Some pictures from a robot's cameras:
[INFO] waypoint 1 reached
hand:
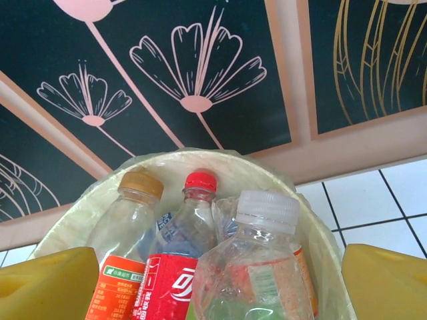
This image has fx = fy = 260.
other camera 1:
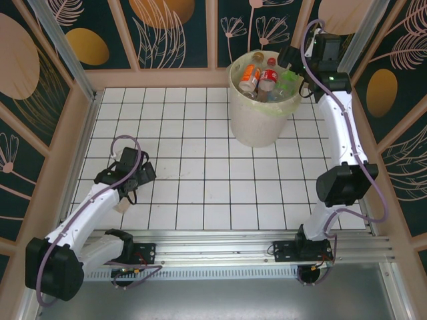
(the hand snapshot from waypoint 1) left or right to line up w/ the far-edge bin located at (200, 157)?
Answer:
left
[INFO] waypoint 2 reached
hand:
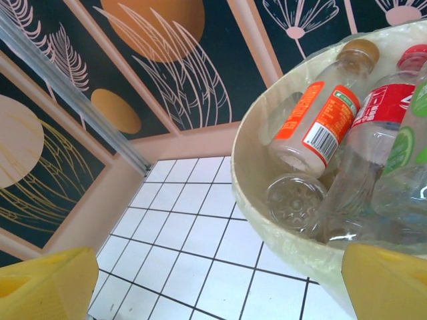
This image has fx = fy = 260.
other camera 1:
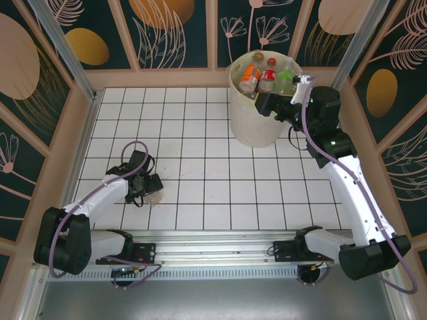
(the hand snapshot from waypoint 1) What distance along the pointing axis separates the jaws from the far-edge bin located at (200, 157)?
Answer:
about 14.7 cm
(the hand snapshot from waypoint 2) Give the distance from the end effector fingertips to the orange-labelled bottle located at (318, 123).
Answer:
about 19.1 cm
